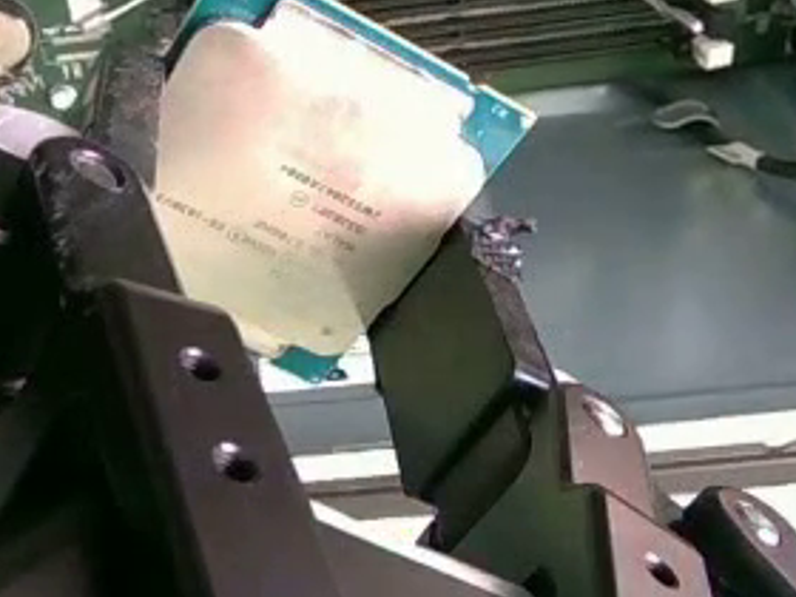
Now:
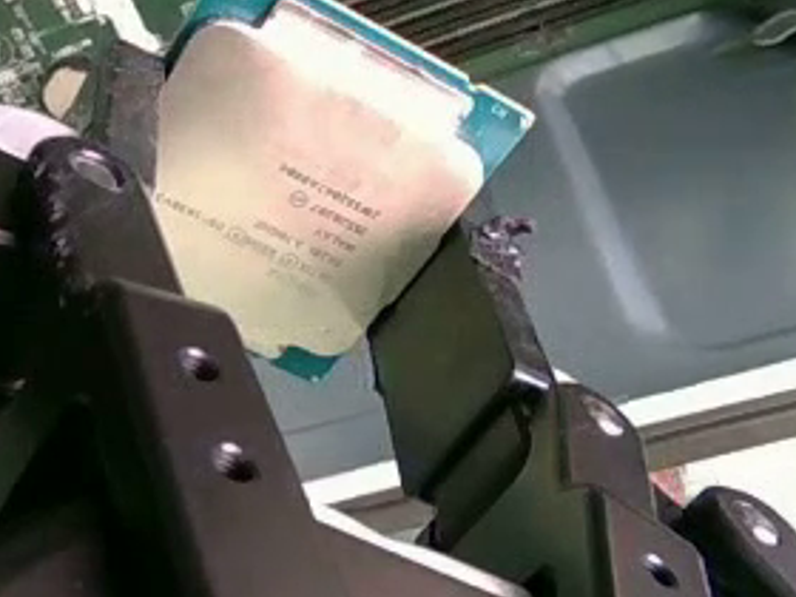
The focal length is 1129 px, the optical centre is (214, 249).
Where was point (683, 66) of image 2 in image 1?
[587, 132]
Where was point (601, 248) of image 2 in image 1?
hidden
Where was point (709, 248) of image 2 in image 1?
[589, 307]
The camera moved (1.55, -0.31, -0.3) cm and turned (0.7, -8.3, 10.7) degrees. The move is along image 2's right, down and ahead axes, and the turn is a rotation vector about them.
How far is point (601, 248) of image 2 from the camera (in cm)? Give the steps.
Same point in image 1: hidden, so can't triangulate
Depth ~ 26.2 cm
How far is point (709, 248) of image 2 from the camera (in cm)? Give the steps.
Same point in image 1: (589, 307)
Lens distortion: small
Corrected for the turn = (589, 307) rotated by (-0.7, 8.3, -10.7) degrees = (786, 234)
Shift in x = 786 - 709 = 77 px
Pixels from centre = 786 - 214 = 572 px
Depth = (focal length * move right - pixels from centre * move ahead) / shift = (1129 * 1.55 - 572 * (-0.3)) / 77 = (1749.95 - (-171.6)) / 77 = 1921.55 / 77 = 25.0 cm
